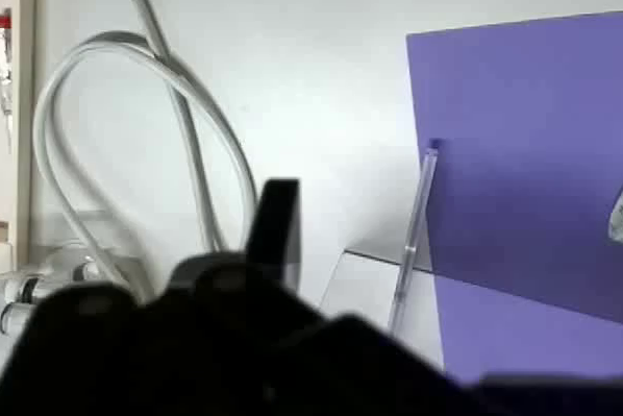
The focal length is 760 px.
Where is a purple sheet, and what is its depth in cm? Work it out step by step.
Position in the image: (550, 96)
Endpoints: (568, 309), (609, 13)
Span in the image = √((609 − 568)² + (309 − 13)²) = 299 px
True span ≈ 21.6 cm
Depth = focal length × true span / span in the image = 760 × 21.6 / 299 = 54.9 cm
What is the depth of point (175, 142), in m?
0.579
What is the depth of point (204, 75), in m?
0.564
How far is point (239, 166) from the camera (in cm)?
57.3
